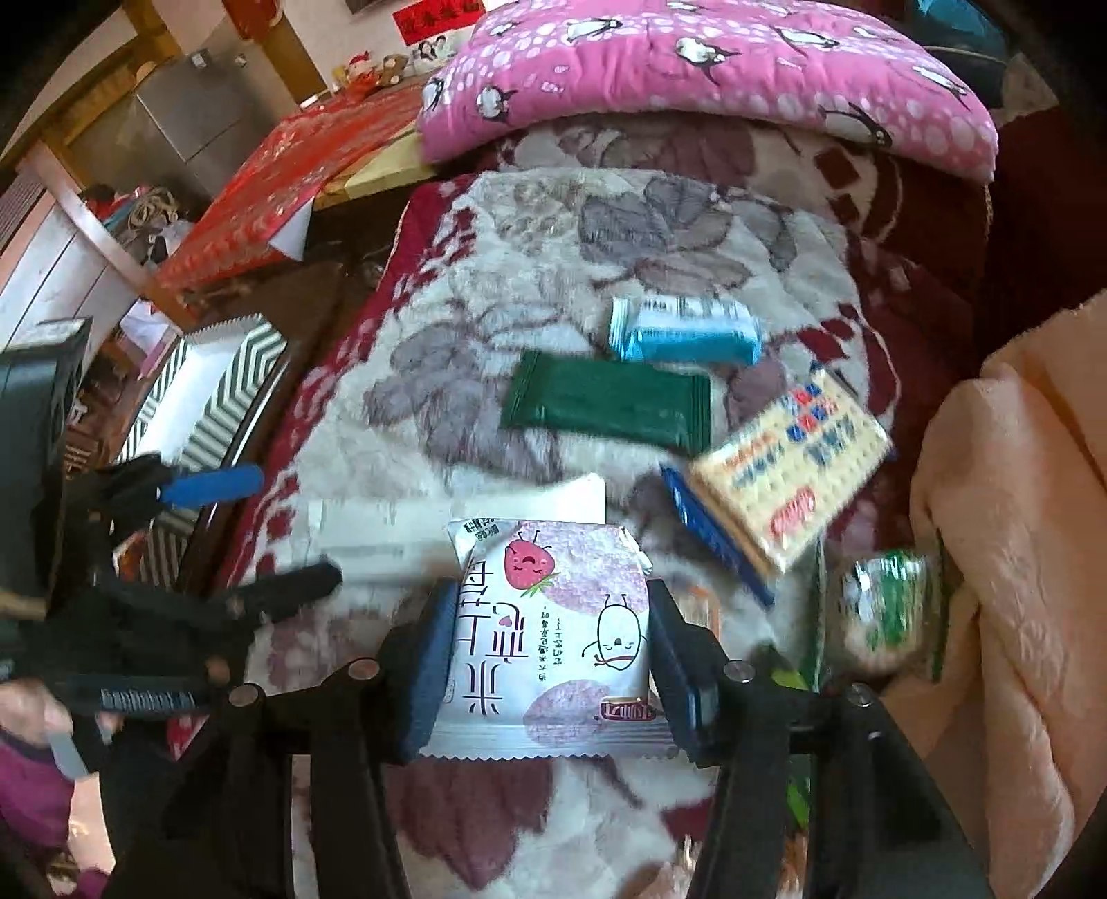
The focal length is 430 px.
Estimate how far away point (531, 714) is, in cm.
8.9
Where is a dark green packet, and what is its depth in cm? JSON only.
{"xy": [632, 401], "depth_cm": 19.1}
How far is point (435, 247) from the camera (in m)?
0.326
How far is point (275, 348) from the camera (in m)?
0.284
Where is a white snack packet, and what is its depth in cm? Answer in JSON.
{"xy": [551, 647], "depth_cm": 9.5}
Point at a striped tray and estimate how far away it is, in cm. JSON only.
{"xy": [186, 445], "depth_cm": 22.4}
